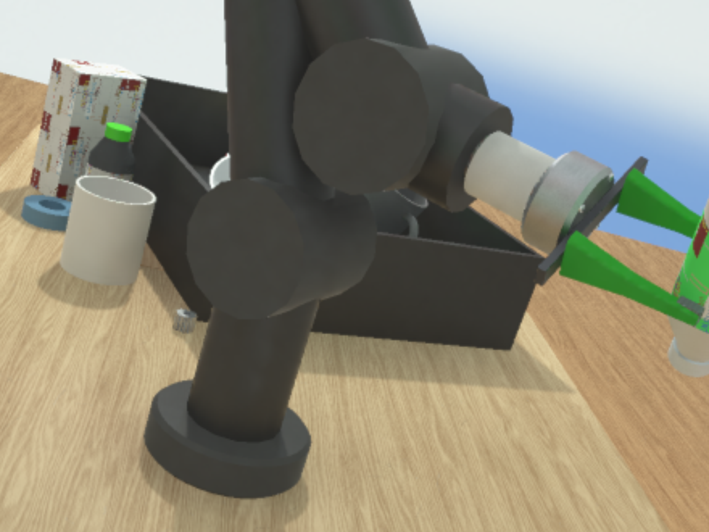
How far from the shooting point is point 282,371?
2.529 ft

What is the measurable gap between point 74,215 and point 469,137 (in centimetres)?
54.0

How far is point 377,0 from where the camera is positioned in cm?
69.1

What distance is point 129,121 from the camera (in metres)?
1.301

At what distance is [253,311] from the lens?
2.377 ft

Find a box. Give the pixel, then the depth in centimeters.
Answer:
(81, 120), 124.9 centimeters

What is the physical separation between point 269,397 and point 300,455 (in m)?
0.055

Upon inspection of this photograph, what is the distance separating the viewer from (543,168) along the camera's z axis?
0.661 m

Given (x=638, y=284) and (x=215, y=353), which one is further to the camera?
(x=215, y=353)

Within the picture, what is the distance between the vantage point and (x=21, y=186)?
1.294m

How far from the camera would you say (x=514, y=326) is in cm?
124.3

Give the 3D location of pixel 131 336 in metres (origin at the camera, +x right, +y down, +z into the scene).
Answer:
(-0.212, 0.066, 0.979)

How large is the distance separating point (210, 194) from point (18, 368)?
258mm

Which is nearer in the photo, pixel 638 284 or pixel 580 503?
pixel 638 284

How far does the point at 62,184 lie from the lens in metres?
1.267

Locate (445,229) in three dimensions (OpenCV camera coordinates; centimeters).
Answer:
(11.9, -4.7, 138.9)

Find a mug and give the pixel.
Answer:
(107,229)

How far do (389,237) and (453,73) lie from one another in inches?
16.71
